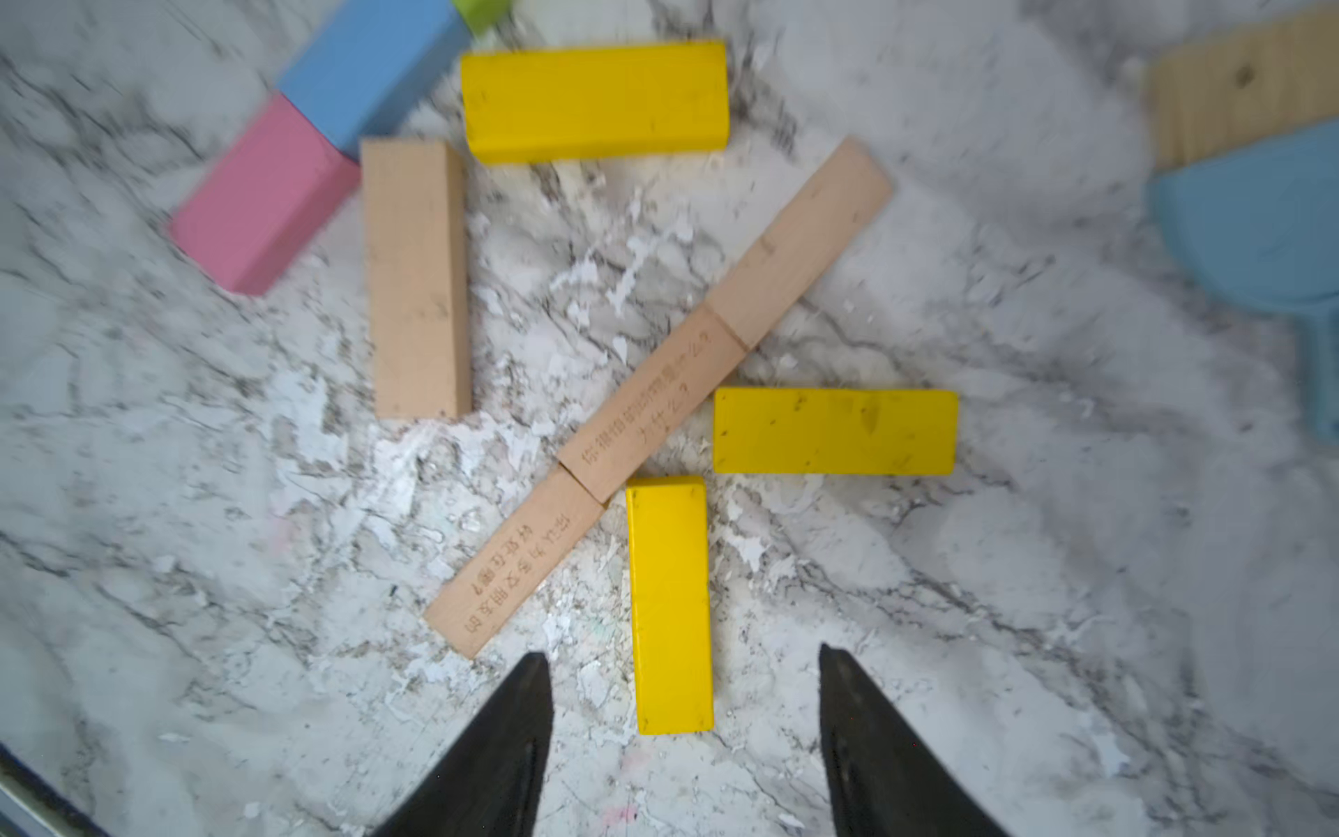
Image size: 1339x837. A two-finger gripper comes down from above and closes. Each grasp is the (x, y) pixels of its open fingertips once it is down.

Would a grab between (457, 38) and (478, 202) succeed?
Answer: No

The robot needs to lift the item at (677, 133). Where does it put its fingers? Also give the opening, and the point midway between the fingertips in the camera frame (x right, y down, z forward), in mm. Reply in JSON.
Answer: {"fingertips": [[593, 31], [605, 194]], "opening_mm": 54, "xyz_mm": [-27, -104, 173]}

